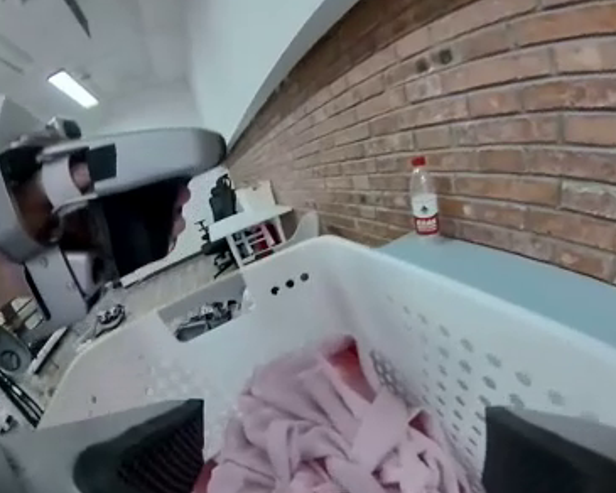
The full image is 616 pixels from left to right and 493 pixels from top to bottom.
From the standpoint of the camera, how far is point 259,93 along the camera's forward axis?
1201 millimetres

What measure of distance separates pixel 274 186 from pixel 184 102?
8.075ft

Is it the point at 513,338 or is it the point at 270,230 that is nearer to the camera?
the point at 513,338

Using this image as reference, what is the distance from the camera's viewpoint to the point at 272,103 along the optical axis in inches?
56.18

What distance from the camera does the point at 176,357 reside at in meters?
0.206

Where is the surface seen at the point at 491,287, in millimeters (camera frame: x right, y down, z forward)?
(341, 69, 400)

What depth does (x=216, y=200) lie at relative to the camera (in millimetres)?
3555

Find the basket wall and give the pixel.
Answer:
(464, 348)

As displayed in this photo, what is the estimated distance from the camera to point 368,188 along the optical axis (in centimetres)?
91.4

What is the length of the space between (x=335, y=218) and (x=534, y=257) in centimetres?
93.4

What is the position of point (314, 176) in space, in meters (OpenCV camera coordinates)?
(0.032, -0.359, 1.303)

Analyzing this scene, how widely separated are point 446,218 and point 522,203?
0.219m

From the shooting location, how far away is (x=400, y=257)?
0.629 meters

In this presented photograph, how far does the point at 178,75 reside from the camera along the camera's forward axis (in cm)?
317.0

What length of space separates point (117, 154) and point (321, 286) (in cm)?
18.0

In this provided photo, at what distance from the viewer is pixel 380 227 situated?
3.081ft

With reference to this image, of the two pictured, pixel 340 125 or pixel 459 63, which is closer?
pixel 459 63

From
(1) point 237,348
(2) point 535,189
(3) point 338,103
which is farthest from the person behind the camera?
(3) point 338,103
